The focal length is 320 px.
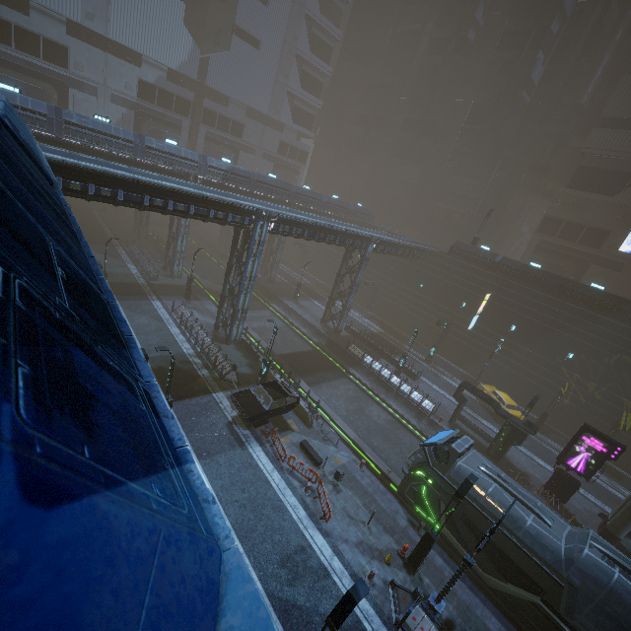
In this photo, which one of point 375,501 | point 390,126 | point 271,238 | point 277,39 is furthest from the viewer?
point 390,126

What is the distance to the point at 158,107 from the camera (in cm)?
4897

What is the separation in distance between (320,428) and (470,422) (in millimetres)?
13820

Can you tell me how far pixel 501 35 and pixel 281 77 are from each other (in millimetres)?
36206

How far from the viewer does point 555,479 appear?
21.9 meters

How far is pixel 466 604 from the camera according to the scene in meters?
14.2

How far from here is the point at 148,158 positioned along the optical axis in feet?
97.9

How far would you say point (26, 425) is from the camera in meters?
0.56

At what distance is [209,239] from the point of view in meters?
59.8

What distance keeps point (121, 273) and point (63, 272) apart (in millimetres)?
38523

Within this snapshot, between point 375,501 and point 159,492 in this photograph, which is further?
point 375,501

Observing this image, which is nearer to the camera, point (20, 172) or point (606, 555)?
point (20, 172)

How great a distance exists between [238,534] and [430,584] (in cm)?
911

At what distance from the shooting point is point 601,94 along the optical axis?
4272cm

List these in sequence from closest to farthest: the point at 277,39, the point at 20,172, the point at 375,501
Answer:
the point at 20,172
the point at 375,501
the point at 277,39

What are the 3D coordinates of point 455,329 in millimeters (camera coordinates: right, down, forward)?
(17660, 1810, 39938)

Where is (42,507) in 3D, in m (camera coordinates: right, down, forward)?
(-0.43, 0.30, 0.50)

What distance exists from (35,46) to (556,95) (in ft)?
229

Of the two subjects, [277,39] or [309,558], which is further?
[277,39]

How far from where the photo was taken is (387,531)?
1622 cm

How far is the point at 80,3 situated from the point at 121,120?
1256 cm

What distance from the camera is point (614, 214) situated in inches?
1572

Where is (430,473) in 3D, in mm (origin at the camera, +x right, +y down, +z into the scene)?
(6115, 8425, 16797)
